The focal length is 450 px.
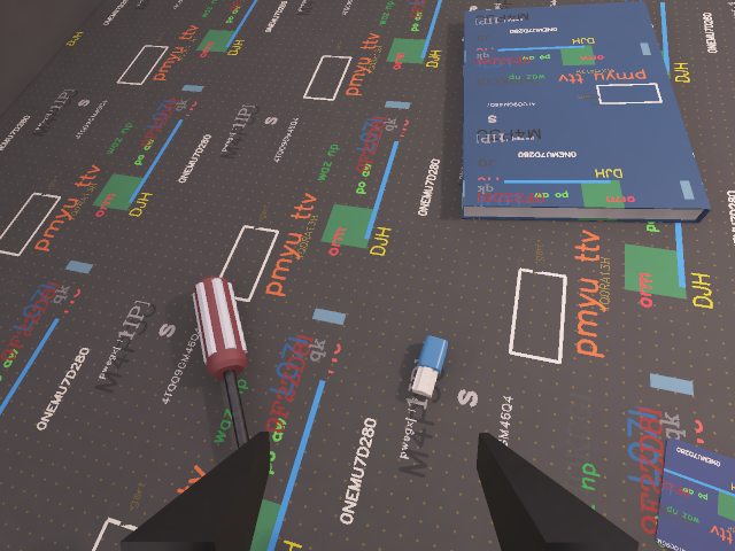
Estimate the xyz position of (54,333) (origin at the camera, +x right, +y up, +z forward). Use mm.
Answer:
(-226, -42, 322)

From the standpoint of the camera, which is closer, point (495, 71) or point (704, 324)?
point (704, 324)

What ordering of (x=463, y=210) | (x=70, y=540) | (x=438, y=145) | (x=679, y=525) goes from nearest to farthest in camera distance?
(x=679, y=525) < (x=70, y=540) < (x=463, y=210) < (x=438, y=145)

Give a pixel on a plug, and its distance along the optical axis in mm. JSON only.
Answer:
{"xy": [430, 365], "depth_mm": 263}

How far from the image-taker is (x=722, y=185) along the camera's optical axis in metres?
0.314

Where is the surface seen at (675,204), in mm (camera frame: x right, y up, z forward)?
(203, 46, 293)

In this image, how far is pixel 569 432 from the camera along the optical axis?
0.817 feet

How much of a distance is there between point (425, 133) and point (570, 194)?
12.9 centimetres

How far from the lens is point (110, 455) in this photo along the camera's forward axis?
27.4 centimetres

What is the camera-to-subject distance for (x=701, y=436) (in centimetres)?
24.0

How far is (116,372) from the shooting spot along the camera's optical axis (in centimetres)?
30.1

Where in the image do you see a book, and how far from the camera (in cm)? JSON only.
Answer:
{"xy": [573, 118], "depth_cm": 34.0}

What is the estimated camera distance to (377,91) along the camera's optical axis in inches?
15.99

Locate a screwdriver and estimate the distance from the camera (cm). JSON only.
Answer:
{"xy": [223, 342], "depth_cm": 27.5}

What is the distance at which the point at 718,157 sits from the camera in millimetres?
326

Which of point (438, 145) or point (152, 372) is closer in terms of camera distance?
point (152, 372)

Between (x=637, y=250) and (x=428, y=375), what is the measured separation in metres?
0.167

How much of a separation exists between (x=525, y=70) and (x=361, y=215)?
0.188 m

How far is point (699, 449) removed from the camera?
23.6 centimetres

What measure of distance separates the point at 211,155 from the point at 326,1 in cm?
23.5
